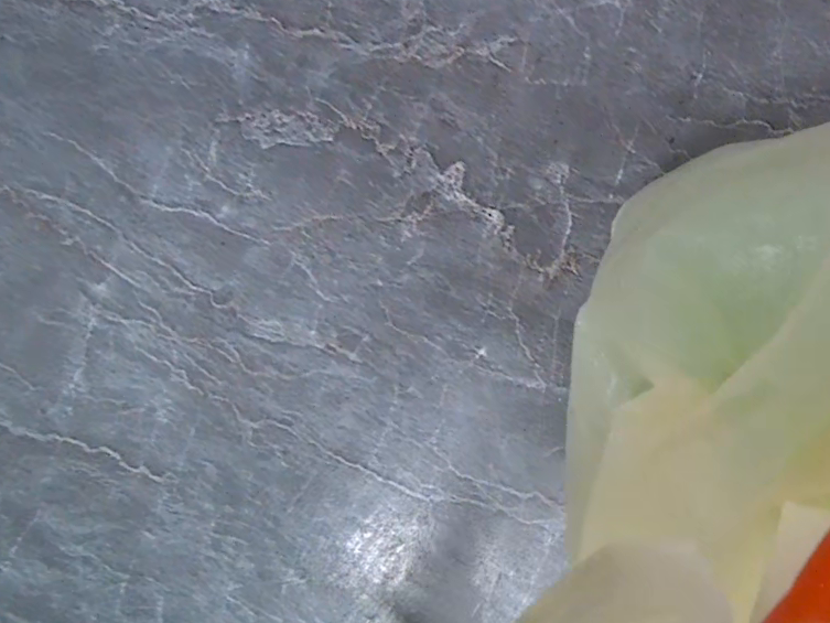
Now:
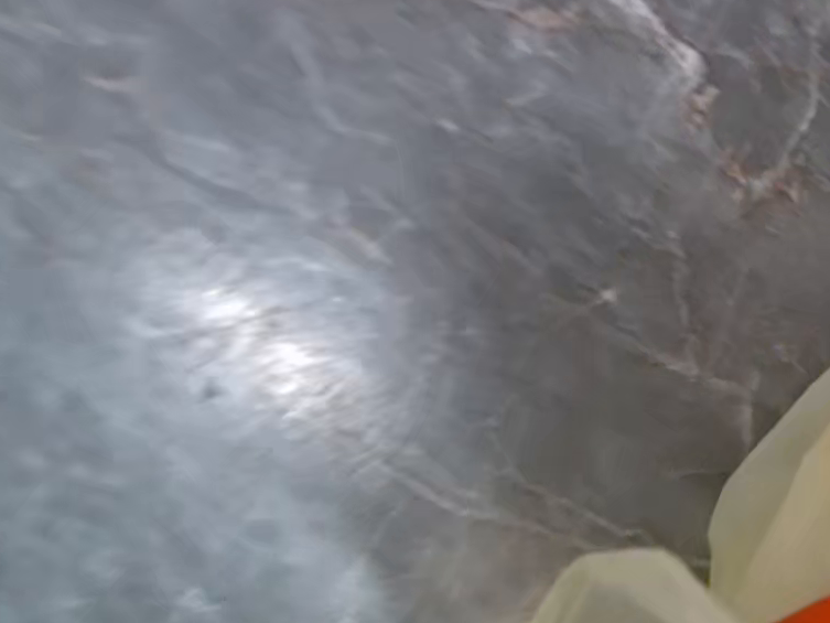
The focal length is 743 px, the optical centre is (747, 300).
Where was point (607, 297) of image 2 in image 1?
[482, 353]
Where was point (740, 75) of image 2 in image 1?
[524, 215]
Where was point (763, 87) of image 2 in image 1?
[538, 217]
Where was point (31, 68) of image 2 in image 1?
[191, 308]
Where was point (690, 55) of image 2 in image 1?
[493, 213]
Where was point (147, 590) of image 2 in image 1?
[269, 574]
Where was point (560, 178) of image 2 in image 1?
[441, 294]
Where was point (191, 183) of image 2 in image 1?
[263, 343]
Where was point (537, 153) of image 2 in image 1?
[426, 285]
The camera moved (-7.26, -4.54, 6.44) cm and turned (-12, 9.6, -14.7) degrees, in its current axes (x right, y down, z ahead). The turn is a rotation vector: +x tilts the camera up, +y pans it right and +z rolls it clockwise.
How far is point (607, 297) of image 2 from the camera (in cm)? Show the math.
Match in image 1: (482, 353)
Lens distortion: small
Corrected for the turn = (482, 353) rotated by (12, -9.6, 14.7) degrees = (342, 103)
Parallax in x = 342 − 607 = -265 px
Pixels from centre = 342 − 747 = -405 px
Depth = (focal length × move right − pixels from centre × move ahead) / parallax = (743 × (-7.26) − (-405) × 6.44) / (-265) = (-5394.18 − (-2608.2)) / (-265) = -2785.98 / (-265) = 10.5 cm
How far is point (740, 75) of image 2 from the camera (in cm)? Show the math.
Match in image 1: (524, 215)
Lens distortion: small, but non-square pixels can throw off triangulation
Depth by eye ≈ 10.1 cm
